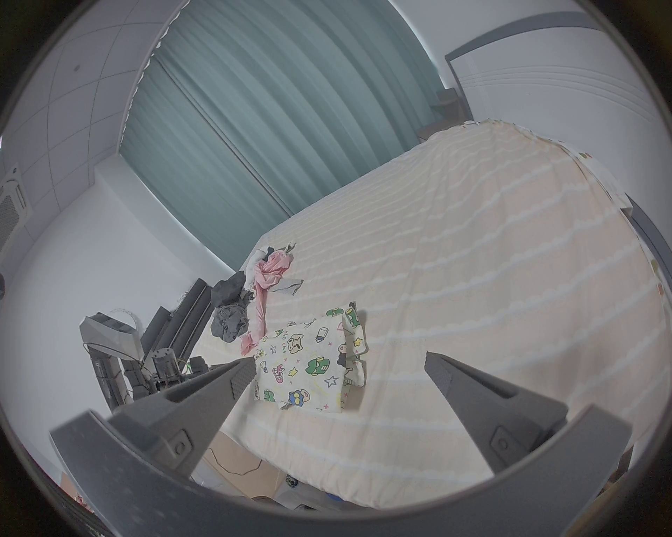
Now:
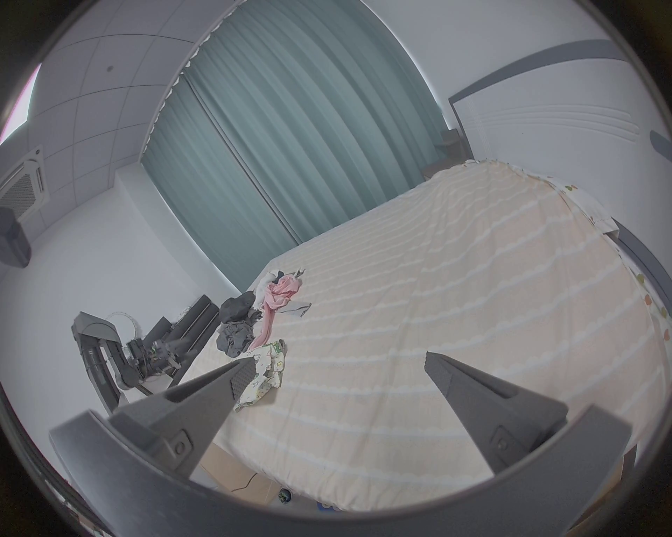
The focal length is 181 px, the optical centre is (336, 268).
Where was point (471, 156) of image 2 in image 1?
[471, 117]
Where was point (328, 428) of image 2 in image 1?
[325, 418]
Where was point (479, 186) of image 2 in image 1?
[482, 147]
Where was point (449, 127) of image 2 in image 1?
[446, 86]
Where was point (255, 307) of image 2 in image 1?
[246, 288]
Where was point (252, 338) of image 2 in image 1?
[246, 320]
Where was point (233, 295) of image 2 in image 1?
[225, 276]
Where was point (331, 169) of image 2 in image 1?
[319, 135]
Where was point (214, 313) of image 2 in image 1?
[211, 296]
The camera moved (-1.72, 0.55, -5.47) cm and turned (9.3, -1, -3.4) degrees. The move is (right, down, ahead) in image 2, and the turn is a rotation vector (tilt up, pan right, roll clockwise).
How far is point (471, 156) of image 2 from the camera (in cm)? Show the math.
Match in image 1: (471, 117)
Lens distortion: too large to triangulate
Depth ~ 90.2 cm
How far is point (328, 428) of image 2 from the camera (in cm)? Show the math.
Match in image 1: (325, 418)
Lens distortion: too large to triangulate
Depth ~ 29.3 cm
